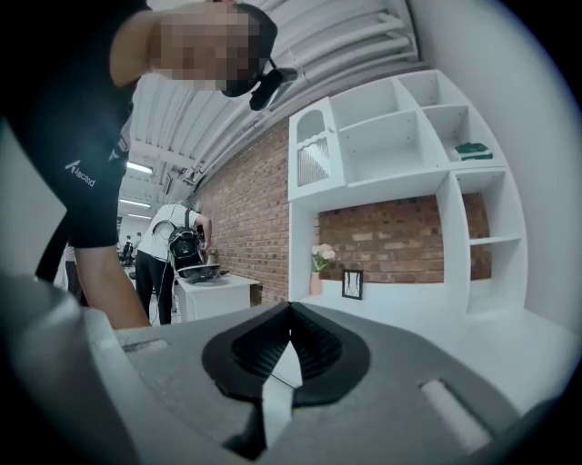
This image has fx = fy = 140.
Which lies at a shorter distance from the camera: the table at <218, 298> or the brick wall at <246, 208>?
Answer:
table
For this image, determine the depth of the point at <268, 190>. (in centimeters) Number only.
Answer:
134.2
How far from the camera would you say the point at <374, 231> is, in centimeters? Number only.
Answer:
72.5
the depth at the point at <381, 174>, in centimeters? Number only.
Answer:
66.1
